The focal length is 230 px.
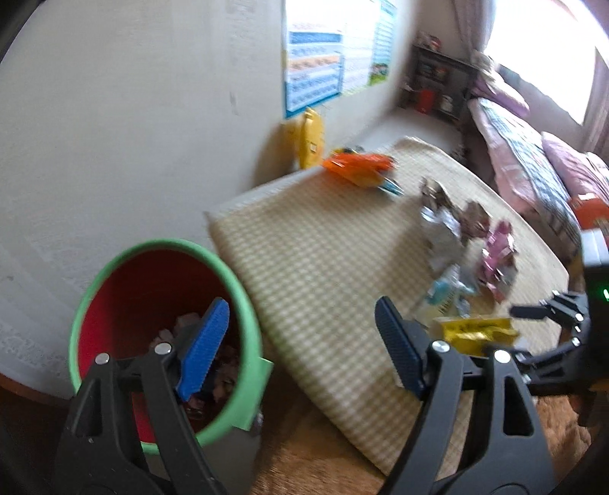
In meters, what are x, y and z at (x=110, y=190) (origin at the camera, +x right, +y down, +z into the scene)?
(-0.343, -0.087, 0.305)

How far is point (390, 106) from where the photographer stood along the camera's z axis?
1683 mm

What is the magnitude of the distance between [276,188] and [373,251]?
17.6 cm

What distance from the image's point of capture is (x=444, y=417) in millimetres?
39

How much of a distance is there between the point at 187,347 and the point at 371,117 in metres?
1.636

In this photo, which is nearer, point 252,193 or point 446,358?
point 446,358

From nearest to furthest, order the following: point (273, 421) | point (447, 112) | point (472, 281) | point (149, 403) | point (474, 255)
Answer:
point (149, 403)
point (273, 421)
point (472, 281)
point (474, 255)
point (447, 112)

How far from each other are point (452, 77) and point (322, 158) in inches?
88.34

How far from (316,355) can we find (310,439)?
9.4 centimetres

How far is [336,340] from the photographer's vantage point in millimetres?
219

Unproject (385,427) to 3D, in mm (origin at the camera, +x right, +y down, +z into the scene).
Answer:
(78, 178, 159)

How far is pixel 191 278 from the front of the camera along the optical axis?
28.0cm

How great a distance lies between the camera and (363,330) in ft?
0.738

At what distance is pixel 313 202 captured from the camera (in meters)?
0.342

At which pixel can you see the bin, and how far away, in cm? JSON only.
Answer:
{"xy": [244, 304], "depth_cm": 21.2}

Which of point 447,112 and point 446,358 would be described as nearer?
point 446,358

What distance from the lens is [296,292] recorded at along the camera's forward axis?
25.1cm

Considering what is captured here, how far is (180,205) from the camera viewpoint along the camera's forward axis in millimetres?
480
